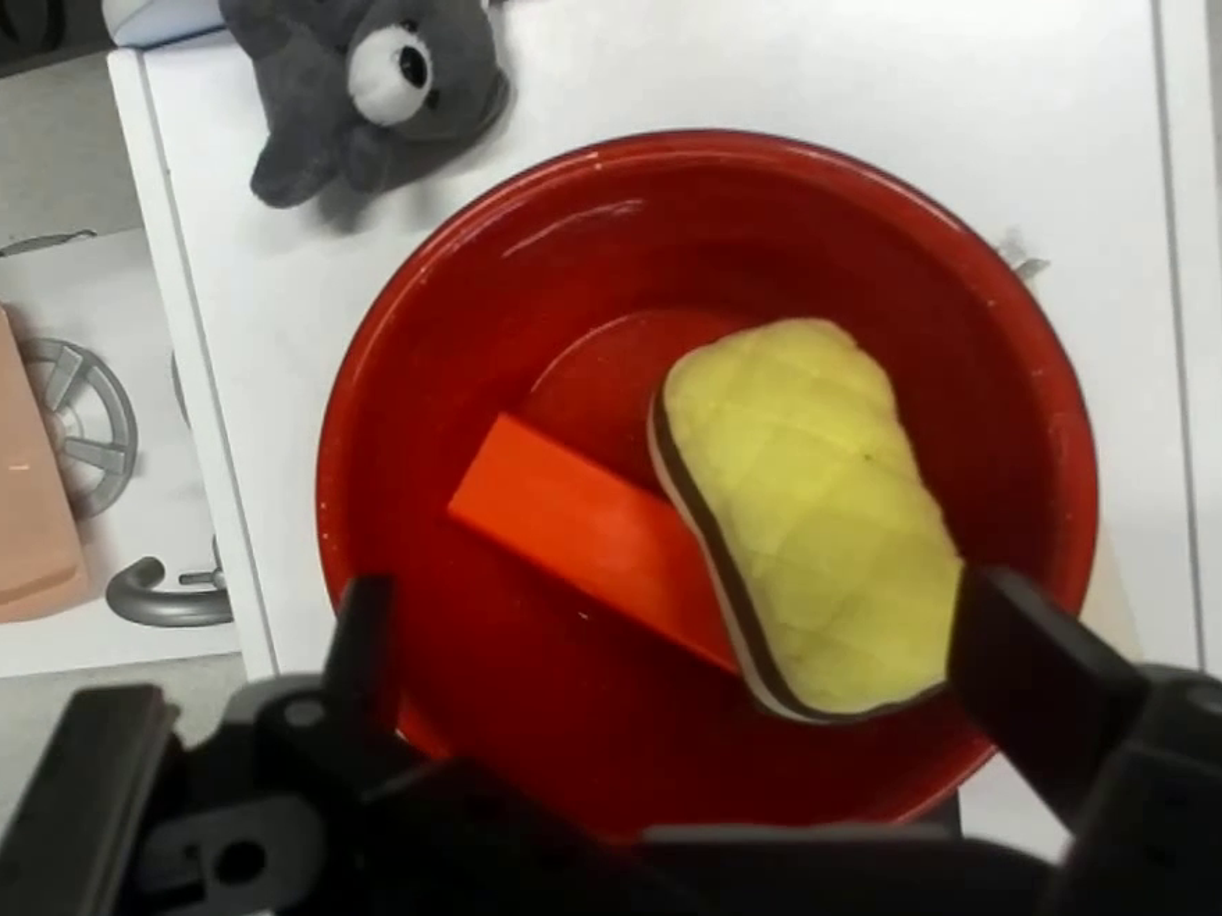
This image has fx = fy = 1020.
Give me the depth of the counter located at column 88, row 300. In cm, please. About 70.0 centimetres.
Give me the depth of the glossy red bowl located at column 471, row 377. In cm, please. About 25.5 centimetres.
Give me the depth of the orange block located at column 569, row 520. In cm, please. About 25.0 centimetres.
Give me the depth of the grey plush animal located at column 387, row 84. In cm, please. About 21.8 centimetres.
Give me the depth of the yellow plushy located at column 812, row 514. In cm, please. About 20.7 centimetres.
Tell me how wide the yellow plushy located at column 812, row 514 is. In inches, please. Just about 1.8 inches.
